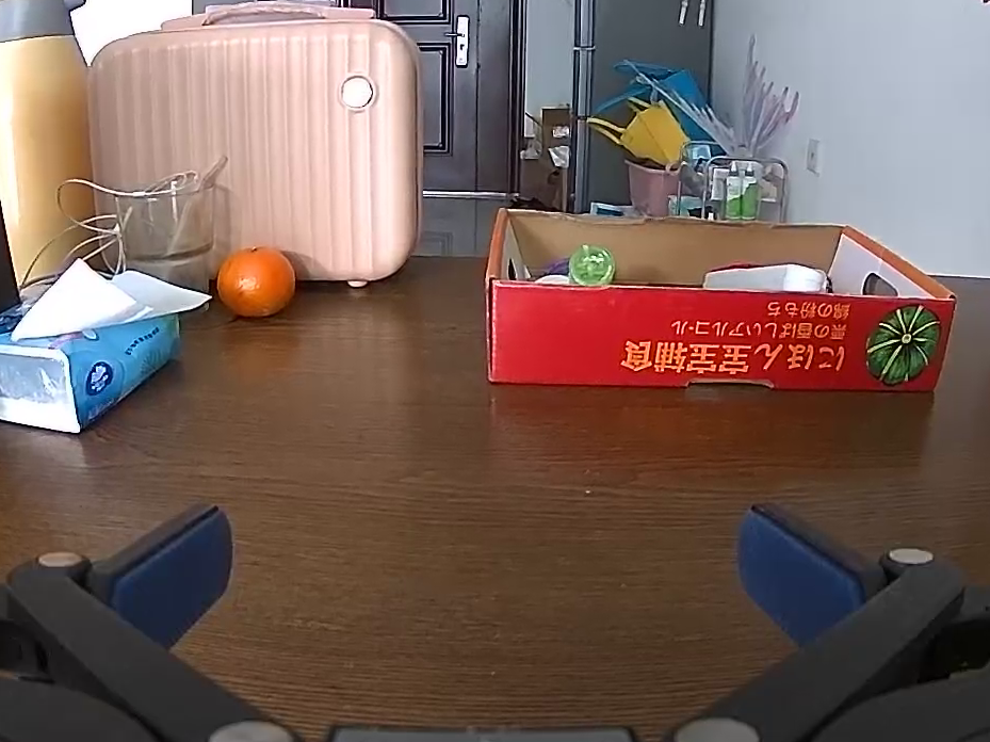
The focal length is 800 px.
**Question:** Judging by the image, how wide do you think the round orange is? Tell me briefly.
**Answer:** 6.6 cm wide.

**Question:** Give me the depth of the dark wooden table seen at (491,458). Tell me briefly.
**Answer:** 43.5 cm or so.

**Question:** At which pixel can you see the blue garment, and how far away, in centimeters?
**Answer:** I can't spot any blue garment.

